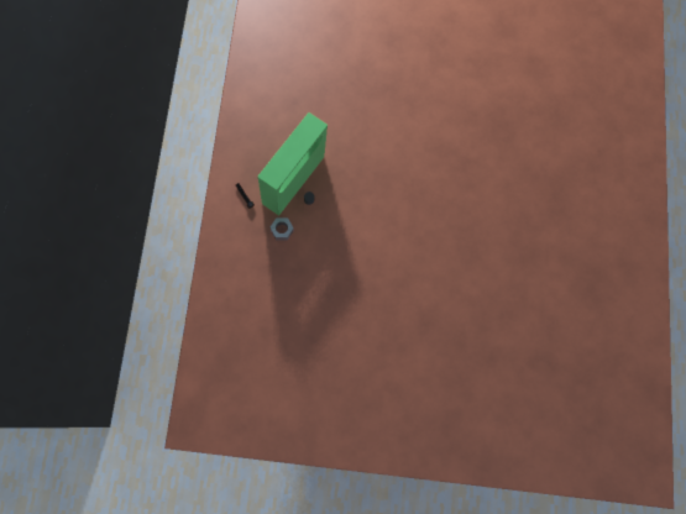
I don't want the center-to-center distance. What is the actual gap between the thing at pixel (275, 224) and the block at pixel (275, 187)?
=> 1 centimetre.
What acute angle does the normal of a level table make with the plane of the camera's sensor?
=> 74°.
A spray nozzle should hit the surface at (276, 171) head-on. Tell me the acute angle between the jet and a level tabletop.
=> 90°.
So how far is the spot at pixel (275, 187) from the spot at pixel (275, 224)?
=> 10 centimetres.
